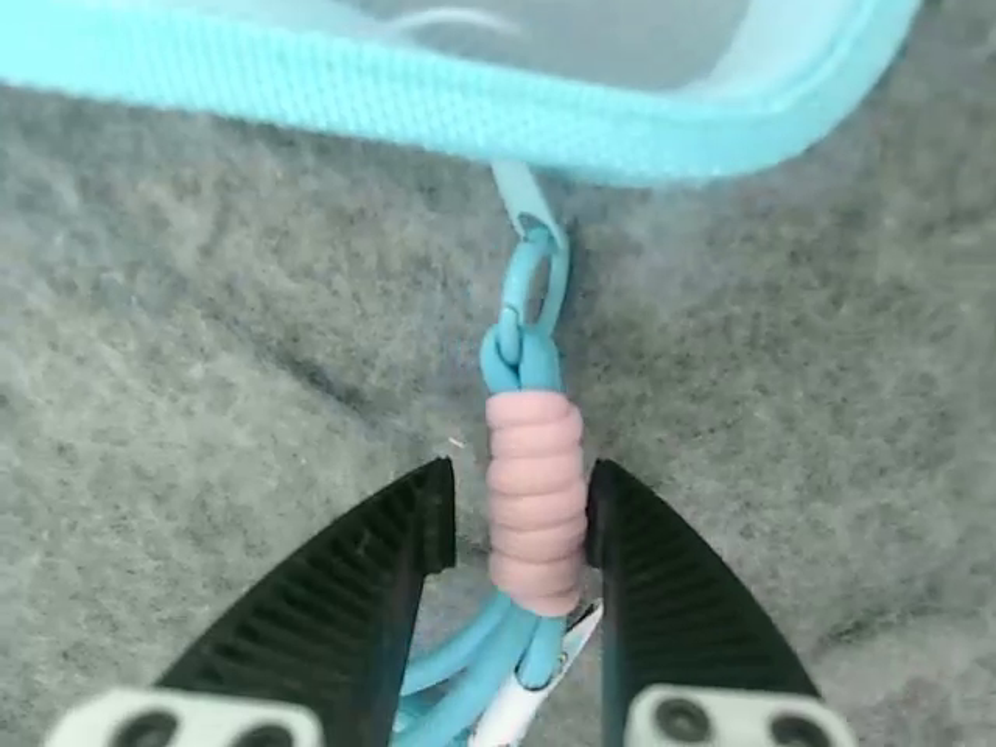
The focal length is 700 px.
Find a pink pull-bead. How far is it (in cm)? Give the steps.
Position in the image: (537, 494)
Edges: (534, 391), (539, 613)
Size in the image = √((539 − 534)² + (613 − 391)²) = 222 px
Actual size ≈ 3.9 cm
Depth = focal length × actual size / size in the image = 700 × 3.9 / 222 = 12.3 cm
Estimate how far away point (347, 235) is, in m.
0.119
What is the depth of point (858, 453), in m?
0.132
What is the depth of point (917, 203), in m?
0.113
